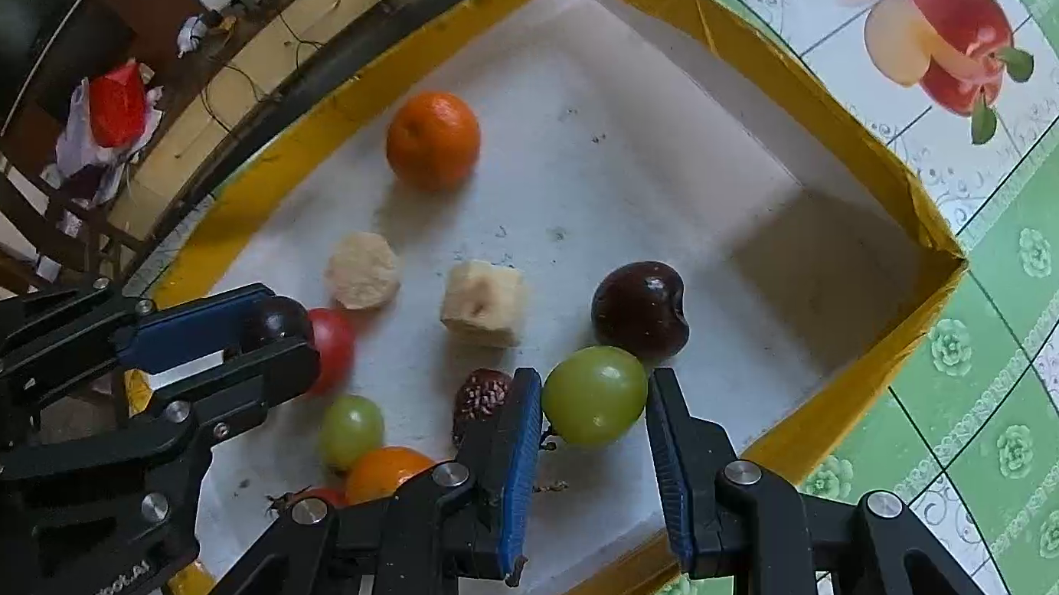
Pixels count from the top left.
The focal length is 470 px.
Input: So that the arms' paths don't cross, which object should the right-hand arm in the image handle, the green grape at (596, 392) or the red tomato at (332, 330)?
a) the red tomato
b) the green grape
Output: b
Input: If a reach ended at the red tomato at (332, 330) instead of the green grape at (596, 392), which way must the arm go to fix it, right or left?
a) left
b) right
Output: b
